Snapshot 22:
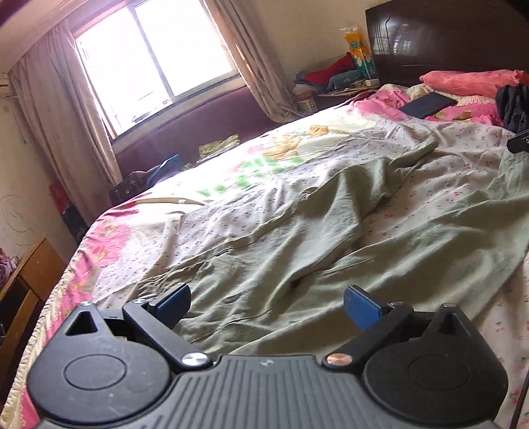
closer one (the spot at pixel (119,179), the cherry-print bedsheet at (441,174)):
the cherry-print bedsheet at (441,174)
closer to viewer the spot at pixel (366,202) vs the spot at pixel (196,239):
the spot at pixel (366,202)
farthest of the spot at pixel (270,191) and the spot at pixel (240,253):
the spot at pixel (270,191)
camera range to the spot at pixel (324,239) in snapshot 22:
0.375 m
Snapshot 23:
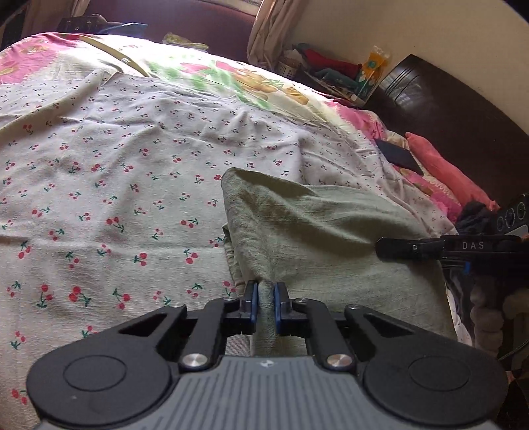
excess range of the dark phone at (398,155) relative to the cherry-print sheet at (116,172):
0.627 m
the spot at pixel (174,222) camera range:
0.230 m
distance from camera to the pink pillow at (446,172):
0.688 m
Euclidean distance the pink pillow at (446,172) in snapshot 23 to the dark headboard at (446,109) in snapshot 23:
0.609 m
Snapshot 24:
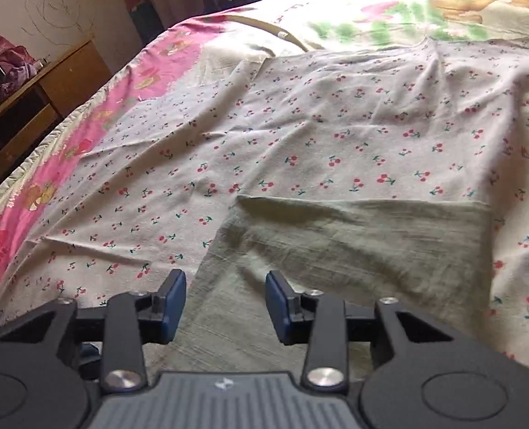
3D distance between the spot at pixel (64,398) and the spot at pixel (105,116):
0.804 m
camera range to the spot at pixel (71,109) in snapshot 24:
1.192 m
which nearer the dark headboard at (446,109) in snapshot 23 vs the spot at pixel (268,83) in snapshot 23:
the spot at pixel (268,83) in snapshot 23
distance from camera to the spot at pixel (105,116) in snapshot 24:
0.727 m
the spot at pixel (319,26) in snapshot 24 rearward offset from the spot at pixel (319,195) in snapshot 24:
0.316 m
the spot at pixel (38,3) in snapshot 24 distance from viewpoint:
1.370 m
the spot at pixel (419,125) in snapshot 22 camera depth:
0.579 m
